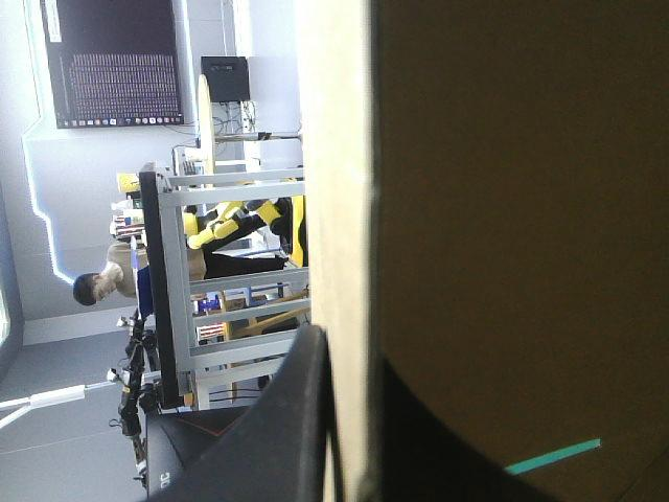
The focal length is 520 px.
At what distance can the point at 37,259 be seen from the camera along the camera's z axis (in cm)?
645.5

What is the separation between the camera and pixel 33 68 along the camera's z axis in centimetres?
590.5

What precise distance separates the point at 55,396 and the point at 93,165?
4.397 m

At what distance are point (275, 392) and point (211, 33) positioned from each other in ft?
21.160

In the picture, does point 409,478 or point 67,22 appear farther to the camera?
point 67,22

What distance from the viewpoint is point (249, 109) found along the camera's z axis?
5572mm

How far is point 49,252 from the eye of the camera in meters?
6.449

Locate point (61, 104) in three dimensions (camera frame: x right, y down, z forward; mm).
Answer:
(-3084, -1387, 5979)

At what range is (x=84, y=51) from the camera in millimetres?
5864

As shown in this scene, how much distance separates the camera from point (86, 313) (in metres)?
6.700

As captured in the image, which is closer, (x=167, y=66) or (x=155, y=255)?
(x=155, y=255)

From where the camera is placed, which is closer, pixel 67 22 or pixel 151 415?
pixel 151 415

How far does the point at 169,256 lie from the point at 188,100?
476.8 centimetres

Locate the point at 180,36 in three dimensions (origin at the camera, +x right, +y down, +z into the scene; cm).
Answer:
(-173.3, -218.2, 600.7)

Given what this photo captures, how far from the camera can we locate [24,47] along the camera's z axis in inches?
230.16

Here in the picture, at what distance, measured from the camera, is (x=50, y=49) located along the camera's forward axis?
580.4cm

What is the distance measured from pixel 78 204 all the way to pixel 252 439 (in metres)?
6.981
